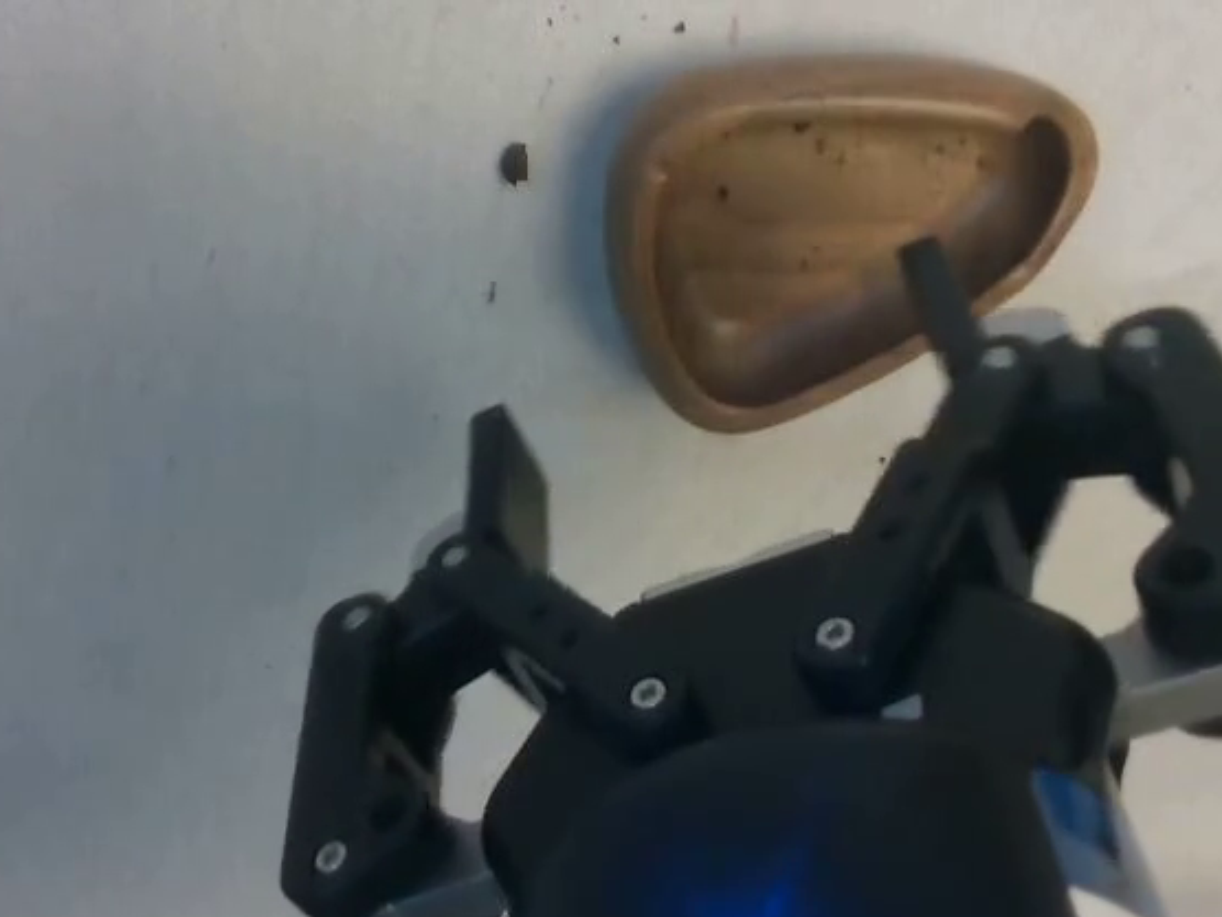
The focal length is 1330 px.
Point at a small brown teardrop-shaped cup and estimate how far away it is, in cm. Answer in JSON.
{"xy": [774, 181], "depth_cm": 27.0}
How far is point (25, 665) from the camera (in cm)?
33.9
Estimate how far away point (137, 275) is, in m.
0.278
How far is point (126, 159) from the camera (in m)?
0.264
